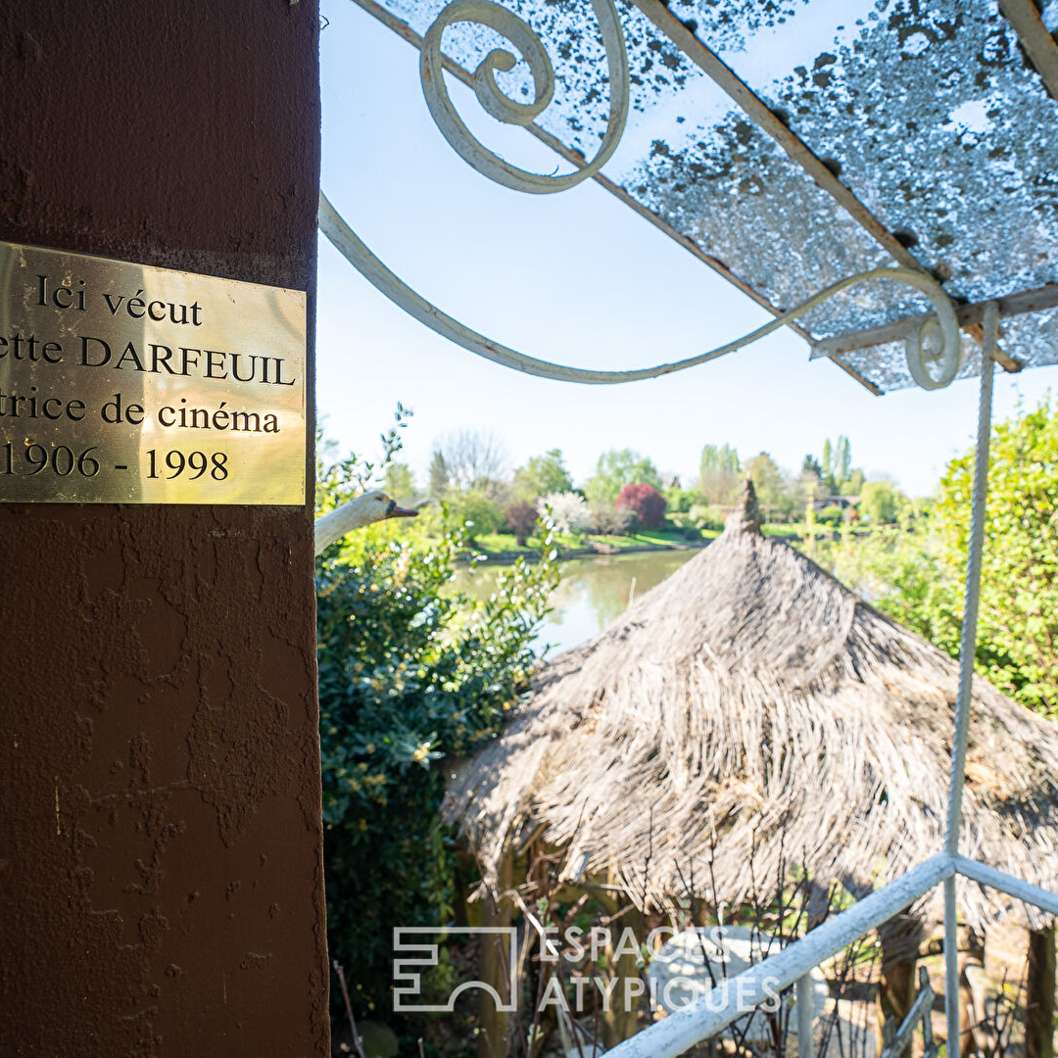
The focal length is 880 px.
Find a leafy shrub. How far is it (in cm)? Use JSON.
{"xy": [402, 719], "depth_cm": 316.5}
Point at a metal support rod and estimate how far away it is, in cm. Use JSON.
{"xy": [975, 583], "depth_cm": 163.9}
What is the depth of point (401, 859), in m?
3.17
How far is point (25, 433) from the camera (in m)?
0.71
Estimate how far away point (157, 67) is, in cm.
75.9
